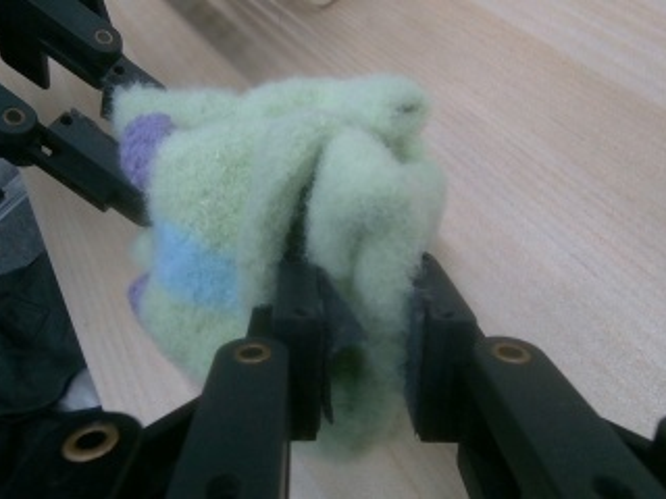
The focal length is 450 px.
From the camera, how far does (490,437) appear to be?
0.066 meters

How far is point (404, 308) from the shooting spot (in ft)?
0.276

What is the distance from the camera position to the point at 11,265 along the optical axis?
1148mm

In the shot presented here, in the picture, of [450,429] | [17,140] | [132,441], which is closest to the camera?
[132,441]

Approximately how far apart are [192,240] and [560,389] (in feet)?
0.219

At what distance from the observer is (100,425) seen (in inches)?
2.23

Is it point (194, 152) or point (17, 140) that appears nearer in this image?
point (194, 152)

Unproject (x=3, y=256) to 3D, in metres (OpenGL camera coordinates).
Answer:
(-0.894, -0.020, -1.177)

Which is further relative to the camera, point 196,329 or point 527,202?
point 527,202

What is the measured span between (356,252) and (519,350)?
3.2 cm

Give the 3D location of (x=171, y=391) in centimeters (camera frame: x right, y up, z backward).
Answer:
(-5.3, -4.6, -14.5)

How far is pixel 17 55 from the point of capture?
0.150 m

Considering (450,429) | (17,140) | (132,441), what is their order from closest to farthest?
(132,441) → (450,429) → (17,140)

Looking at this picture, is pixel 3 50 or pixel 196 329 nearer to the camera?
pixel 196 329

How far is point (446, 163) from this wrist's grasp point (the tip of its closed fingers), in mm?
56

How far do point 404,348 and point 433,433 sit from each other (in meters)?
0.015

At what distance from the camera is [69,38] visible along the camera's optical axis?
5.03 inches

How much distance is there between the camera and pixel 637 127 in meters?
0.130

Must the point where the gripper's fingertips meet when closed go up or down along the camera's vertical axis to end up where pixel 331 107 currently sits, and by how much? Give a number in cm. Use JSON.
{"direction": "up", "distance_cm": 3.5}

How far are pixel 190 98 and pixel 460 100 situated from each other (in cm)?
9.3

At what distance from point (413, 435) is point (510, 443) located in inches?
2.33

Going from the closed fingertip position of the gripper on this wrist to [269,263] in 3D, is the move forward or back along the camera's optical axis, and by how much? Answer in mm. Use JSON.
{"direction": "back", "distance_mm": 24}

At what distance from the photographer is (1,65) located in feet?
0.835

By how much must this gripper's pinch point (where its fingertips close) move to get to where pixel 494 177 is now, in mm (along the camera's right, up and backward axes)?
(45, 28, -25)

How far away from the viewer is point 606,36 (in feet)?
0.471

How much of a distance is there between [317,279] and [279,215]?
0.014 metres

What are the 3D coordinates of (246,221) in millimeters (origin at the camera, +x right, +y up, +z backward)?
(-17, 5, -86)
